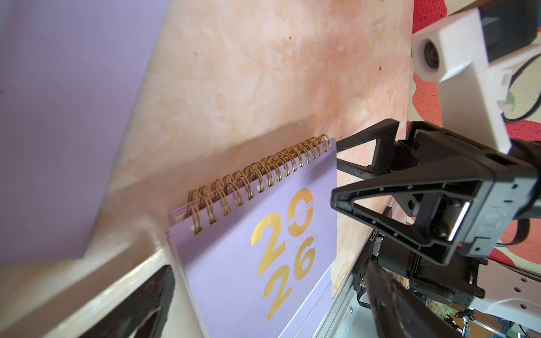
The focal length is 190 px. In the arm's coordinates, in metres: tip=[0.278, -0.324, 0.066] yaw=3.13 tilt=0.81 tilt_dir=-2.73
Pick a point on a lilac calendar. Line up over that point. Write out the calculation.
Lilac calendar: pixel (252, 234)
Going straight down, the gripper lands at: (239, 251)
Offset right in the image: about 0.010 m
Offset up in the image: about 0.006 m
Image right, in the arm's axes = (cos(yaw), sin(yaw)) = (cos(3.13), sin(3.13)) = (-1.000, 0.012)
Image up, in the arm's axes = (-sin(yaw), cos(yaw)) = (-0.012, -1.000)
Move = offset right * image right + offset up * image up = 0.010 * (-1.000, 0.012) + 0.006 * (-0.012, -1.000) = (-0.010, -0.006) m
Target = tip + move = (0.278, -0.324) + (-0.010, -0.006) = (0.268, -0.330) m
Length of the move = sqrt((-0.010)^2 + (-0.006)^2) = 0.012 m
Lined up to begin with (within 0.02 m)? 0.012 < 0.02, so yes
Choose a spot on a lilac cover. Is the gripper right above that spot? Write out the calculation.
Lilac cover: pixel (220, 259)
Going straight down, the gripper lands at: (239, 251)
Offset right in the image: about -0.012 m
Offset up in the image: about 0.000 m
Image right, in the arm's axes = (cos(yaw), sin(yaw)) = (cos(3.13), sin(3.13)) = (-1.000, 0.012)
Image up, in the arm's axes = (-sin(yaw), cos(yaw)) = (-0.012, -1.000)
Move = offset right * image right + offset up * image up = -0.012 * (-1.000, 0.012) + 0.000 * (-0.012, -1.000) = (0.012, 0.000) m
Target = tip + move = (0.278, -0.324) + (0.012, 0.000) = (0.290, -0.324) m
Length of the move = sqrt(0.012^2 + 0.000^2) = 0.012 m
Lined up (within 0.02 m)? 0.012 < 0.02, so yes
